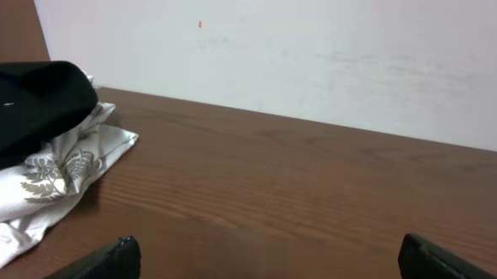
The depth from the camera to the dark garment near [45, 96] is 282 mm.
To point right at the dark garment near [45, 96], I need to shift 229 mm to the left and 0 mm up.
